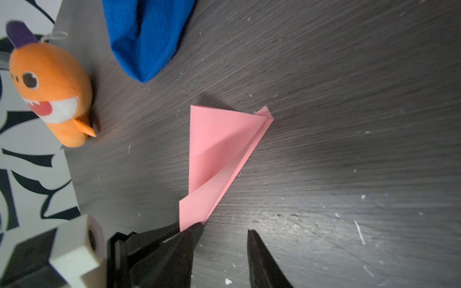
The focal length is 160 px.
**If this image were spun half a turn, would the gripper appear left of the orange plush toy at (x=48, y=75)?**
yes

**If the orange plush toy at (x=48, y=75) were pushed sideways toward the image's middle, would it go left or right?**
right

